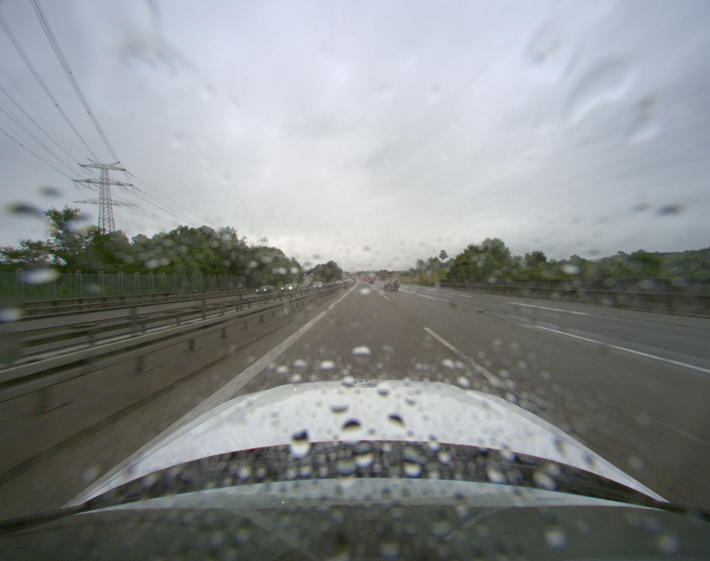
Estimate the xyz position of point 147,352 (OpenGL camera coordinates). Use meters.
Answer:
(-3.33, -1.13, -4.16)

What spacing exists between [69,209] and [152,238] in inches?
1062

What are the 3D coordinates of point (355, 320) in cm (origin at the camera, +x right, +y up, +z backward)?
(-16, -161, -1052)

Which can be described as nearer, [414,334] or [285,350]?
[285,350]

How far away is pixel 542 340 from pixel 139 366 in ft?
27.9

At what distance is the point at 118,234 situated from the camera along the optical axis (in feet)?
178

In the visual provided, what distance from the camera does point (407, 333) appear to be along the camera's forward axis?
299 inches

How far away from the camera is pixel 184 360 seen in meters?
5.06

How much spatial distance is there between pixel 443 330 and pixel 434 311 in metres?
4.87

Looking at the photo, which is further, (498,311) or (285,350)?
(498,311)

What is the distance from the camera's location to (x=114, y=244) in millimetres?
49687

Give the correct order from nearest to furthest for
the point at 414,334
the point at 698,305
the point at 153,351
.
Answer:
the point at 153,351 → the point at 414,334 → the point at 698,305

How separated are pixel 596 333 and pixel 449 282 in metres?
41.6

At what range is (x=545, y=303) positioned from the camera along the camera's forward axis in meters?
16.1

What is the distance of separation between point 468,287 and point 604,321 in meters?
30.1

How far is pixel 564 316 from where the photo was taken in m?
10.5

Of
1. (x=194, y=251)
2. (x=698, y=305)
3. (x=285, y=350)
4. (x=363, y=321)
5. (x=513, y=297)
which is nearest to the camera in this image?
(x=285, y=350)

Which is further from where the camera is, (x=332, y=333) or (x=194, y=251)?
(x=194, y=251)

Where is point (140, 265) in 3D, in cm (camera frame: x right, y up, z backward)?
(-3398, 203, -4114)

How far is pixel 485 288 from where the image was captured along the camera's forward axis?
111 feet

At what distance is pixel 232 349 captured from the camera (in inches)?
229

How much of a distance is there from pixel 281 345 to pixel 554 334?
290 inches

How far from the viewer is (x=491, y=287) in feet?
97.1
